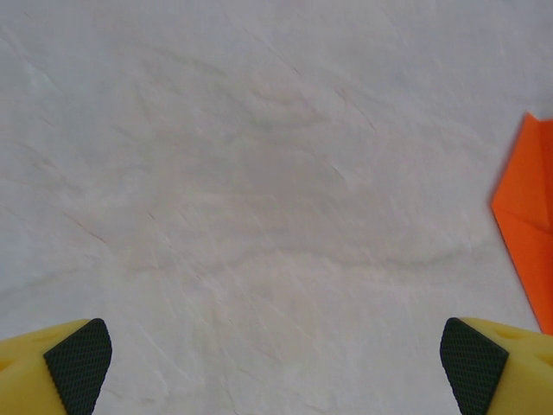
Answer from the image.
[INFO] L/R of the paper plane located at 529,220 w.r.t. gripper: right
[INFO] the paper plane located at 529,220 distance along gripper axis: 176 millimeters
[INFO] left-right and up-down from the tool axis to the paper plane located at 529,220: right: 212 millimeters; down: 58 millimeters
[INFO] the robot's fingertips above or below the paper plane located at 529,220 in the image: below
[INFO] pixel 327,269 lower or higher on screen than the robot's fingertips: higher
